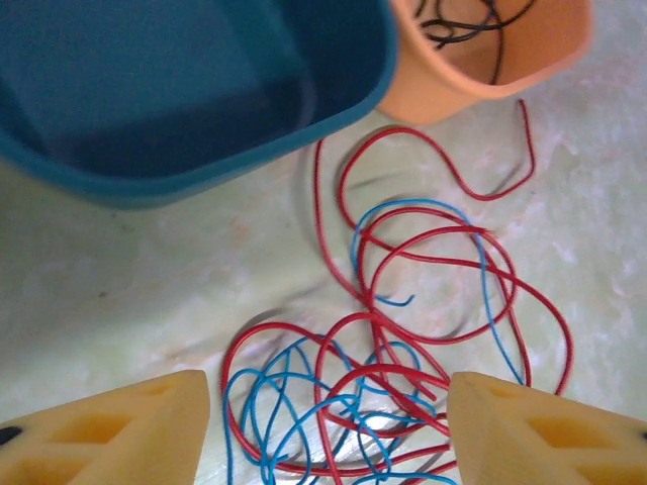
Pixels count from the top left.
Depth estimate for the point at (392, 305), please. (in m) Number only. 0.227
Depth estimate for the point at (218, 103), please. (in m) Number only. 0.199
Depth estimate for the point at (307, 219), please. (in m) Number only. 0.214
Depth estimate for the point at (436, 64), please. (in m) Number only. 0.182
Depth estimate for the point at (286, 296), please. (in m) Number only. 0.201
Depth estimate for the point at (628, 219), please. (in m) Number only. 0.344
